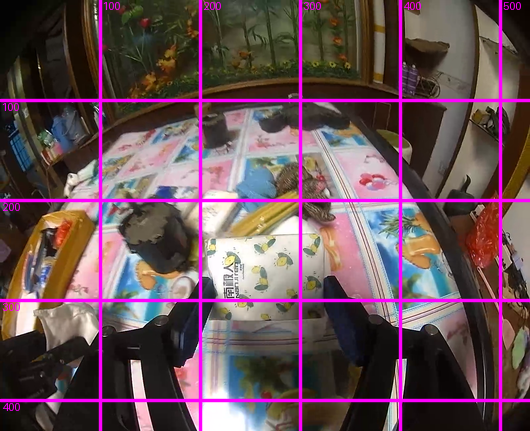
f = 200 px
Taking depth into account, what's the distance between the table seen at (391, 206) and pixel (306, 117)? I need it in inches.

About 10.1 inches.

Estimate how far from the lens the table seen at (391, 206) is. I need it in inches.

About 9.0 inches.

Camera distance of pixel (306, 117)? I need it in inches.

About 14.6 inches.

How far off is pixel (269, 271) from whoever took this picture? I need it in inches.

About 4.5 inches.

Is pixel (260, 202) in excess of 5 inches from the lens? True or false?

True.

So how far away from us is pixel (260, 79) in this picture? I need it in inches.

About 39.2 inches.

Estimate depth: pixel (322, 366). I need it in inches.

About 5.1 inches.

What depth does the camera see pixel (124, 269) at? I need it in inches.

About 8.0 inches.

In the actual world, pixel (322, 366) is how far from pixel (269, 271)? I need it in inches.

About 3.8 inches.

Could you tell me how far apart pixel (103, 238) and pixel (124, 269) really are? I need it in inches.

About 3.6 inches.

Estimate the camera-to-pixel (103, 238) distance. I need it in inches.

About 9.5 inches.

